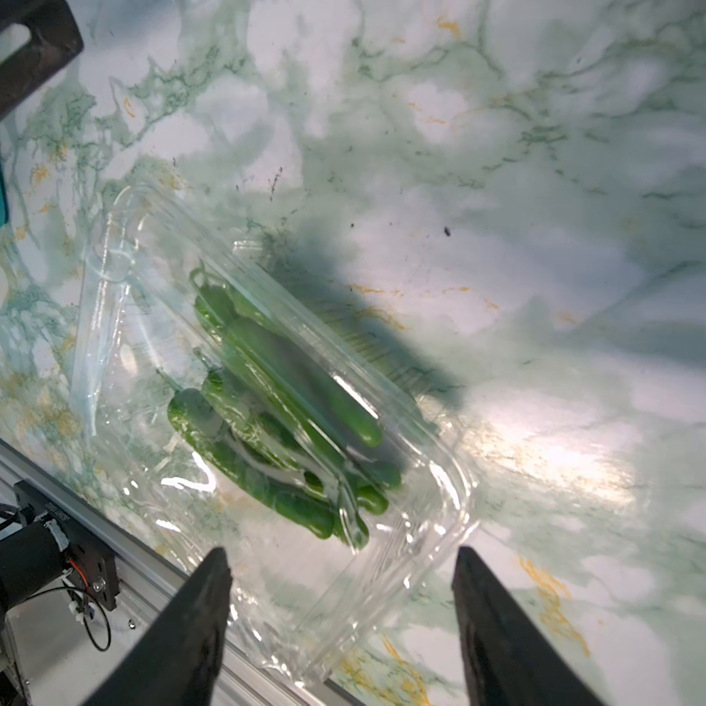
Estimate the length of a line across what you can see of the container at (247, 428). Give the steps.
Physical size: about 27.4 cm
Edge pixels: (84, 280), (402, 601)
Apparent size = sqrt((402 - 84)^2 + (601 - 280)^2) = 452 px
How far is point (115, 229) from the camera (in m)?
0.25
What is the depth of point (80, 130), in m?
0.25
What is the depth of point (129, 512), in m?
0.34
